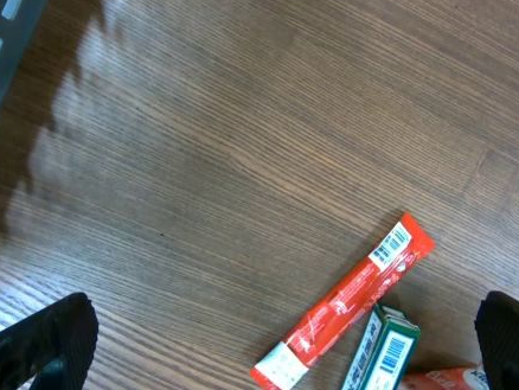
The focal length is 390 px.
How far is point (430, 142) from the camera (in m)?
0.28
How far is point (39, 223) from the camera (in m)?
0.24
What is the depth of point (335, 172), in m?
0.27
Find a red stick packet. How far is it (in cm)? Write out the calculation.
Position in the image: (408, 243)
Edge pixels: (328, 292), (356, 320)
Apparent size = sqrt((356 - 328)**2 + (320 - 292)**2) = 40 px
Actual size ~ 2.7 cm
Distance = focal length * actual size / apparent size = 390 * 2.7 / 40 = 26.3 cm
